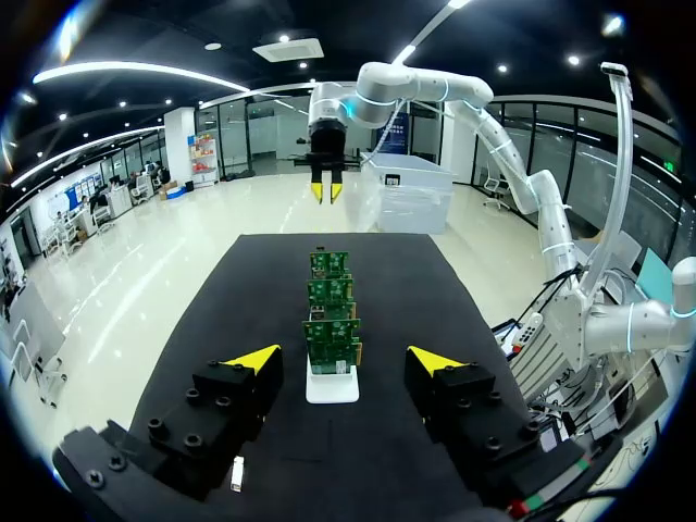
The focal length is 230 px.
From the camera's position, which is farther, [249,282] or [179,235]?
[179,235]

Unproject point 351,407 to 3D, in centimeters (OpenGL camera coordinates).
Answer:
(0.2, -21.1, -29.4)

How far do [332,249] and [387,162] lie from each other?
2.459 metres

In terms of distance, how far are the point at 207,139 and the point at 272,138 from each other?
1760 millimetres

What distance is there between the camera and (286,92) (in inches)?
169.83

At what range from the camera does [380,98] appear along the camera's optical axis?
16.64 inches

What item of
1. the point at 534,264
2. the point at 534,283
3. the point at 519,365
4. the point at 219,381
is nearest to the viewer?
the point at 219,381

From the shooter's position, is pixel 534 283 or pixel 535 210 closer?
pixel 535 210

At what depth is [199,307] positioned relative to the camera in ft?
1.468

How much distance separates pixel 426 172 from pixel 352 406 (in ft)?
8.277

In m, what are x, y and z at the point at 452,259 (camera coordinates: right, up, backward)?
(1.104, 0.060, -2.298)

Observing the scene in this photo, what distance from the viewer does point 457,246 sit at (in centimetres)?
255.1

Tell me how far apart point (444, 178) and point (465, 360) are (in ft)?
8.141

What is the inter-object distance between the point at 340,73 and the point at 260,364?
571.7 centimetres

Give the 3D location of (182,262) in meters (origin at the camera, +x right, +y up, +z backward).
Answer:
(-1.847, 0.026, -2.021)

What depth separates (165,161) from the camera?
13.686 ft

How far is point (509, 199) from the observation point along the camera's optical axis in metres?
4.412

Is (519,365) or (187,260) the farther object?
(187,260)

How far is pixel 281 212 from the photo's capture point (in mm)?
3175

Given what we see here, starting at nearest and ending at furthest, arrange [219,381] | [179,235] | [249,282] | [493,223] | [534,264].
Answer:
[219,381] → [249,282] → [534,264] → [179,235] → [493,223]

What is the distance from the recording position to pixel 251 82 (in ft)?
11.915

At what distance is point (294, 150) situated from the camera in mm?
5010

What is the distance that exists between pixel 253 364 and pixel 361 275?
0.511 metres
